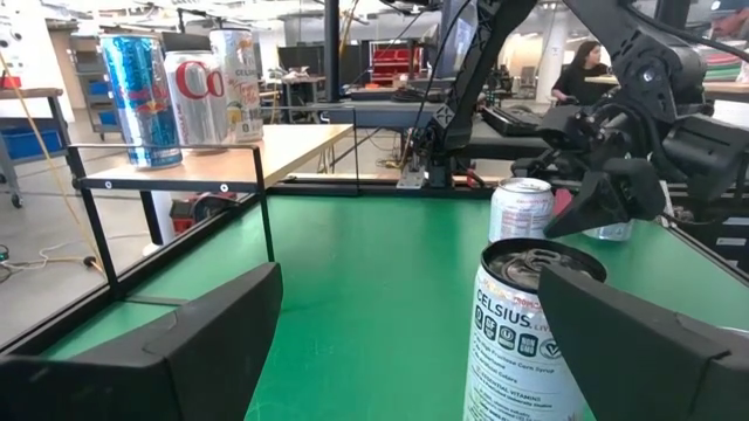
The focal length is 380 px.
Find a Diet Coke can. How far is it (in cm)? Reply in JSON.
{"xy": [193, 74], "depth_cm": 43.9}
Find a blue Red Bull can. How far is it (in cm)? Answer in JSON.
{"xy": [131, 52], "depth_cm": 36.0}
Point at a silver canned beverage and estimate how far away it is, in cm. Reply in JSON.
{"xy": [232, 52], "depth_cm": 48.5}
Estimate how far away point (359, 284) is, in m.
0.453
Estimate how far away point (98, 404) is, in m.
0.044
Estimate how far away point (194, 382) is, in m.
0.064
